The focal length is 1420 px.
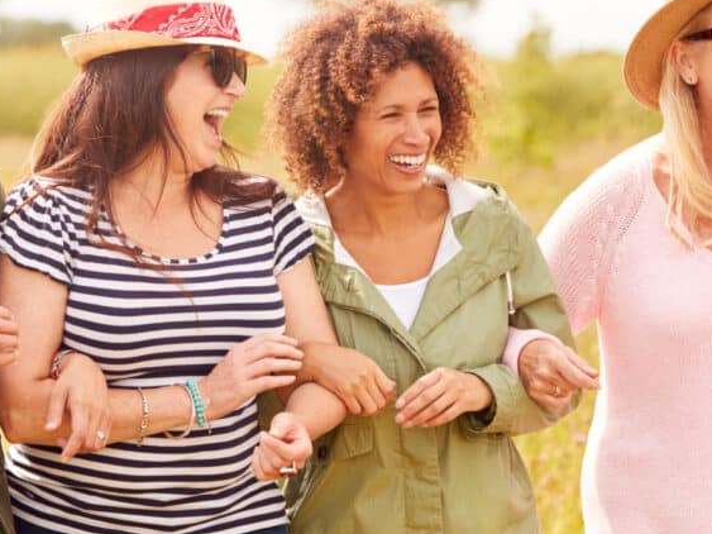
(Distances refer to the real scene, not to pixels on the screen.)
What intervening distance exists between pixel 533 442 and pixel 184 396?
3685mm

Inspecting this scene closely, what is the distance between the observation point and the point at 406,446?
3437 millimetres

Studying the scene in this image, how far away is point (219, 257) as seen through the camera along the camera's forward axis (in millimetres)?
3308

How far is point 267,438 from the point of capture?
3098 millimetres

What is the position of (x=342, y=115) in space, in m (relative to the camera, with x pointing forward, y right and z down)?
(3.64, -0.04, -0.39)

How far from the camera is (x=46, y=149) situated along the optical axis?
3.47 meters

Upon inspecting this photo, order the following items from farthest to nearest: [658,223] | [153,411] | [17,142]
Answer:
[17,142]
[658,223]
[153,411]

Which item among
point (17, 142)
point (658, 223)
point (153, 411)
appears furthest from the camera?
point (17, 142)

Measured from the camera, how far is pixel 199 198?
11.3 ft

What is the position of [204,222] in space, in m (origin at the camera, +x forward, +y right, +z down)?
(3.38, -0.36, -0.11)

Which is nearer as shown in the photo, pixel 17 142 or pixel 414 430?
pixel 414 430

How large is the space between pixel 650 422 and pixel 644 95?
3.19 ft

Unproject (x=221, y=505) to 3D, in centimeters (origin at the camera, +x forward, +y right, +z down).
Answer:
(327, -31, 55)

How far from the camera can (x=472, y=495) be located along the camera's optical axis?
346 centimetres

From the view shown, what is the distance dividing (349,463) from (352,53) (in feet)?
3.40

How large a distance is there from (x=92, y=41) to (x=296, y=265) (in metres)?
0.72

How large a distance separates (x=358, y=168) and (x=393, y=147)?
157 mm

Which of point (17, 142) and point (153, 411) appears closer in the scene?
point (153, 411)

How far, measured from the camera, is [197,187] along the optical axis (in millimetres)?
3448

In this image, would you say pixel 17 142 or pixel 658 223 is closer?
pixel 658 223

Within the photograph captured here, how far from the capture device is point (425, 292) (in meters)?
3.50

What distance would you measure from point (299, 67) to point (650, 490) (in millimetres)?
1436

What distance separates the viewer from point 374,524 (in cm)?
340
